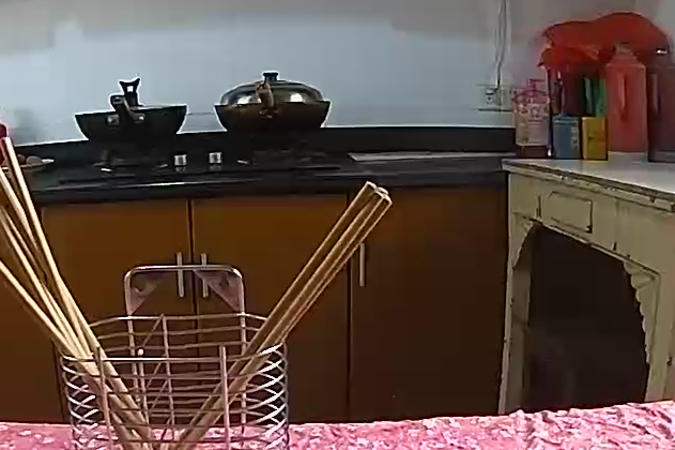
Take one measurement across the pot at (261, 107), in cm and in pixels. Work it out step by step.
Physical size ≈ 29.0 cm
Opposite edges: (218, 103), (327, 101)
Size in the image = sqrt((327 - 218)^2 + (103 - 101)^2) = 109 px
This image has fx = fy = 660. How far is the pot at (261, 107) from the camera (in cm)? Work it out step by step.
Depth = focal length * physical size / size in the image = 660 * 29.0 / 109 = 175.6 cm
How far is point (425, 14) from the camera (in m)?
1.949
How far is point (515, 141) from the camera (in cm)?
202.2
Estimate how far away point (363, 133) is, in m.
2.032
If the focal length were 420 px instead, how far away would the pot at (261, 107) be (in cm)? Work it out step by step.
Depth = focal length * physical size / size in the image = 420 * 29.0 / 109 = 111.7 cm
